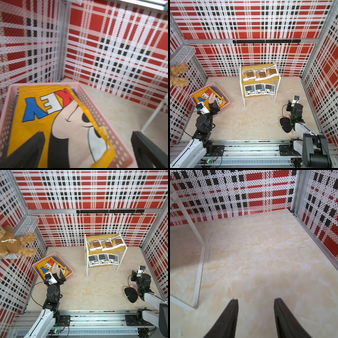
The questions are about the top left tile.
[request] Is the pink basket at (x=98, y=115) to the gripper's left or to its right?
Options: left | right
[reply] right
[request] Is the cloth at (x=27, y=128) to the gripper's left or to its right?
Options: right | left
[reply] left
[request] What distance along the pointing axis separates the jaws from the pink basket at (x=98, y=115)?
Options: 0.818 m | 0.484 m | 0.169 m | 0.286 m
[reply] 0.169 m
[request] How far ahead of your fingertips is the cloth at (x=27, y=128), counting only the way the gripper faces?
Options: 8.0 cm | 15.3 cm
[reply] 8.0 cm
